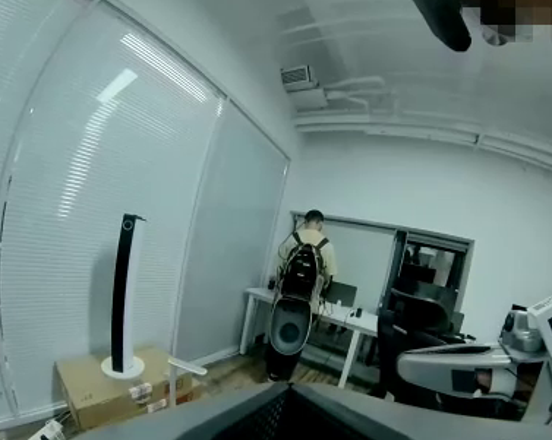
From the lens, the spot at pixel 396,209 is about 2.31 meters away.
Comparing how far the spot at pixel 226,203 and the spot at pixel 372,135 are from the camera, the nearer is the spot at pixel 226,203.
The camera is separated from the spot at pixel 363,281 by 2.39 meters.
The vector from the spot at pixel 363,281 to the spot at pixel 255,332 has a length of 1.45 meters.
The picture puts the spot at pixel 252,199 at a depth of 2.27 meters.
